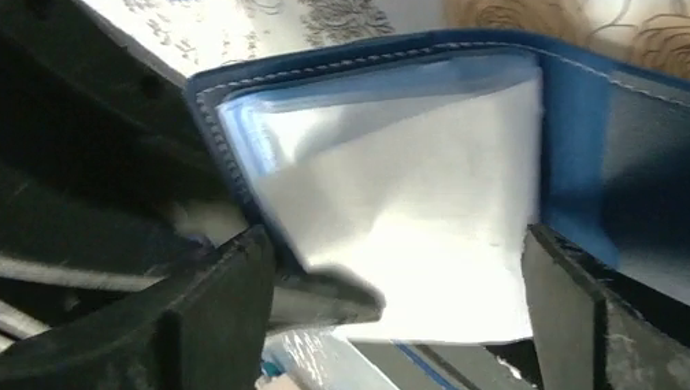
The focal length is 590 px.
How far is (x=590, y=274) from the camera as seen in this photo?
0.340 feet

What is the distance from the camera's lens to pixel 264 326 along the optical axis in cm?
14.2

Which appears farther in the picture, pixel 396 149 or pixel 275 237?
pixel 275 237

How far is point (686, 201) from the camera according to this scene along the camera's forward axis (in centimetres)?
11.2

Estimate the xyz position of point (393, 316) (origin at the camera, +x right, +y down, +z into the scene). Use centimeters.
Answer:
(1.4, 3.4, 16.9)

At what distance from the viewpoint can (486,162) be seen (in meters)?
0.128

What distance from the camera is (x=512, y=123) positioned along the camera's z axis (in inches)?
4.82

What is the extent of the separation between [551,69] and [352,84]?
0.042 m

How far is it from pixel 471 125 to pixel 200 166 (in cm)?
7.6

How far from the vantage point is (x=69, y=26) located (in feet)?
0.484

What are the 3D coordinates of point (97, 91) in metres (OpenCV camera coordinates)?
(-0.060, -0.026, 0.150)

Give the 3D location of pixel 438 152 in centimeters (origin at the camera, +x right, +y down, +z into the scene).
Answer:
(2.1, -0.9, 12.8)

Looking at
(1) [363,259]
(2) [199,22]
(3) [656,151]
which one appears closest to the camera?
(3) [656,151]

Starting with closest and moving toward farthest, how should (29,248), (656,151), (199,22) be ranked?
(656,151) → (29,248) → (199,22)

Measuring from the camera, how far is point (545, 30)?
0.119 metres

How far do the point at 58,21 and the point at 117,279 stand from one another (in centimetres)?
6.3

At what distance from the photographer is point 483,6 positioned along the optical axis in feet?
0.421

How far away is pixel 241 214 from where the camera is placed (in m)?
0.167

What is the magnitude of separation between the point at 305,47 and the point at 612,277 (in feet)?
0.458

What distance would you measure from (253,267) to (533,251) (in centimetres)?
6.3

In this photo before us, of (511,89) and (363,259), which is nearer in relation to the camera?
(511,89)

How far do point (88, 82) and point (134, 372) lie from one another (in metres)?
0.095
